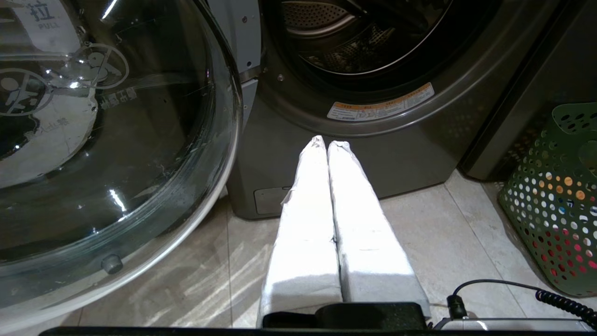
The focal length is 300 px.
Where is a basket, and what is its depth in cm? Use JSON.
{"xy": [555, 201], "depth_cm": 68.2}
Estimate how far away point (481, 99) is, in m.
0.687
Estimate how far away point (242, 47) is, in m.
0.404
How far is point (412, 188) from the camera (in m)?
0.897
